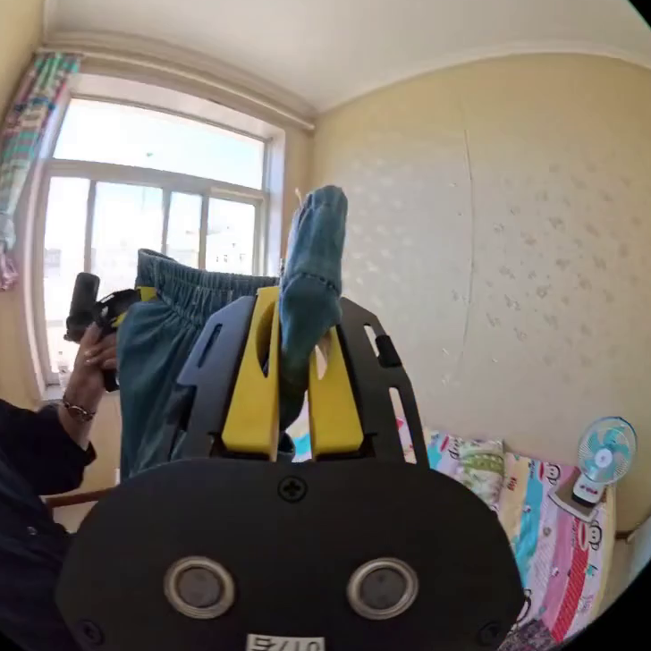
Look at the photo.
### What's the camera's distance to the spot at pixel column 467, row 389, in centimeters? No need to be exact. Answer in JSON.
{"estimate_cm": 143}

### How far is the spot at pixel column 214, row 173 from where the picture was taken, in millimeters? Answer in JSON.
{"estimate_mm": 1674}

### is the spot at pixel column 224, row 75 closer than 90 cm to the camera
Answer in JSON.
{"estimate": false}

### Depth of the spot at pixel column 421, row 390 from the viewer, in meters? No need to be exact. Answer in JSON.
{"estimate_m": 1.63}

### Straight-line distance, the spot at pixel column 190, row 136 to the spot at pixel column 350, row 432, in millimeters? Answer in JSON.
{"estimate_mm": 2345}

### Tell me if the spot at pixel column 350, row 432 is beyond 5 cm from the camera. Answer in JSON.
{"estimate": true}

